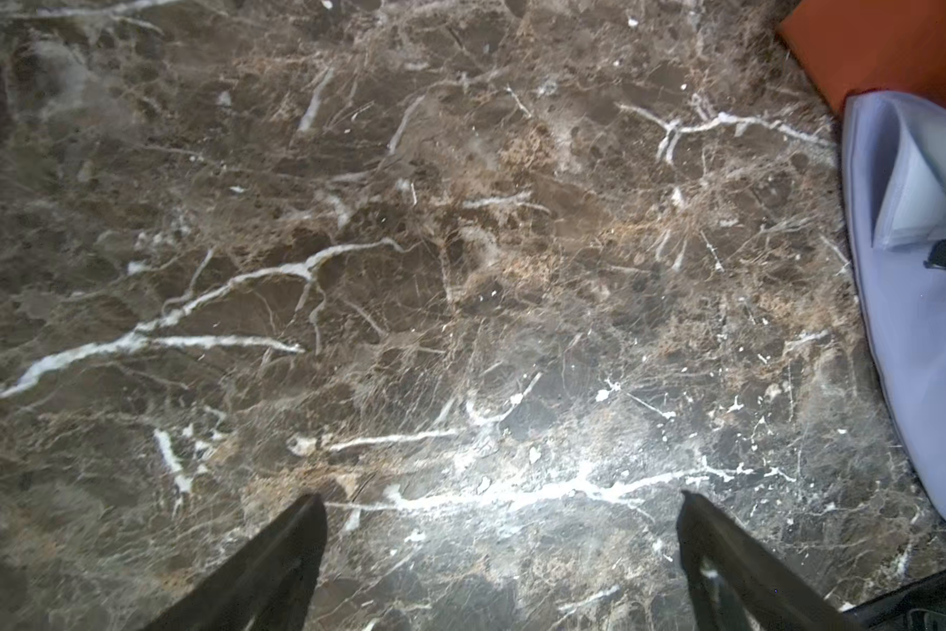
lateral and vertical TCP move to the orange skirt @ <904, 52> = Right 28.7 cm / up 13.0 cm.
tool tip to the orange skirt @ <904, 52> along axis = 24.0 cm.
